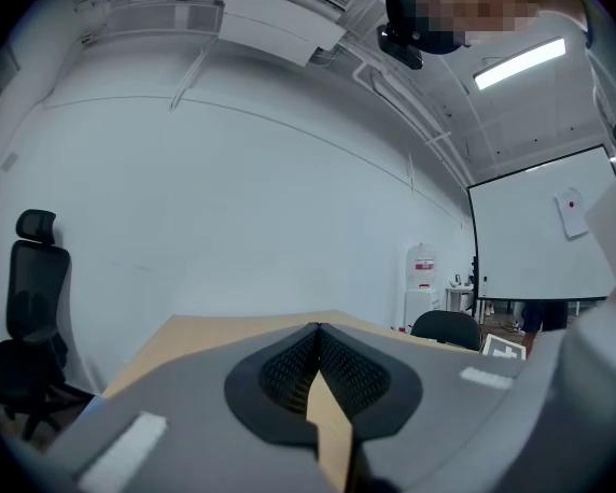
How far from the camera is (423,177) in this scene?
196.1 centimetres

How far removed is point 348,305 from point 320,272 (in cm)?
34.9

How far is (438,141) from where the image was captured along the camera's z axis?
152.2 cm

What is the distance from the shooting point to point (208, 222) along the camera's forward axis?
786 millimetres

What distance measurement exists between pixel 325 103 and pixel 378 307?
1.943 metres

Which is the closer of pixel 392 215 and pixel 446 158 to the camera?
pixel 392 215

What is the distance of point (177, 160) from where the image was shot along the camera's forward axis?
714mm

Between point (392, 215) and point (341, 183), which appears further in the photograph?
point (392, 215)

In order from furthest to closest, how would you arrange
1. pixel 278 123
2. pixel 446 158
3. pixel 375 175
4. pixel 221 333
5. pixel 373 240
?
pixel 446 158 > pixel 375 175 > pixel 373 240 > pixel 278 123 > pixel 221 333

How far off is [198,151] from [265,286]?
0.885 meters

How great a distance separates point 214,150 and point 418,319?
5.305ft

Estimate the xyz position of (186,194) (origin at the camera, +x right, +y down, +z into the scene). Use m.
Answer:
(-0.648, -0.279, 0.740)

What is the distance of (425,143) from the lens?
155.8cm

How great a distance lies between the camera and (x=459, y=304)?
221.6 cm

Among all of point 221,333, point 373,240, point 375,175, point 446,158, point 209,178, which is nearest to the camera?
point 221,333

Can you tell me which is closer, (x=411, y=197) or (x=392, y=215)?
(x=392, y=215)

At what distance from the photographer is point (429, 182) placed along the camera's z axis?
2039 mm

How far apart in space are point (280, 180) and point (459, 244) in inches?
139.24

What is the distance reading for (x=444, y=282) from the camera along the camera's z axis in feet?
6.625

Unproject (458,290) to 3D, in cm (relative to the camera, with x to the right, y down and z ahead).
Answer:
(233.6, 68.1, 192.5)

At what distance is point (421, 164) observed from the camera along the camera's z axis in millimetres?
2005

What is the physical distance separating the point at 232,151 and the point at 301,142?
502mm

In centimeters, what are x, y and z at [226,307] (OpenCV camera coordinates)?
(-43.4, 32.2, 78.8)
